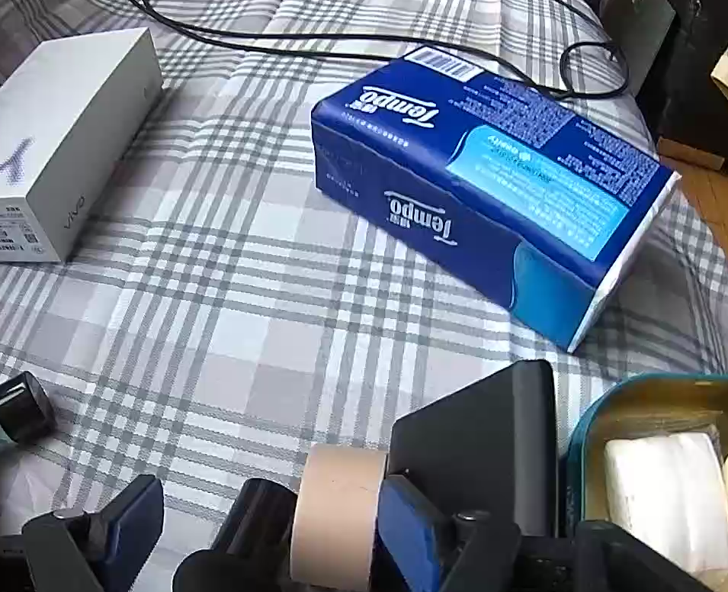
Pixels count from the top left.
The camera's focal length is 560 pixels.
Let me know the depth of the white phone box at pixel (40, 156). Somewhere near 256 millimeters.
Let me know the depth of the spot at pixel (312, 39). Somewhere near 412 millimeters.
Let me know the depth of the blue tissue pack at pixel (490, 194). Somewhere near 226 millimeters.
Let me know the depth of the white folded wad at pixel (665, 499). Somewhere near 180 millimeters.
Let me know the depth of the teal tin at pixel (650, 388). Somewhere near 202 millimeters.
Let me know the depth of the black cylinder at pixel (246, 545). Somewhere near 168 millimeters.
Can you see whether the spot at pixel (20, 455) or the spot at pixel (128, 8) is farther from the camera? The spot at pixel (128, 8) is deeper.
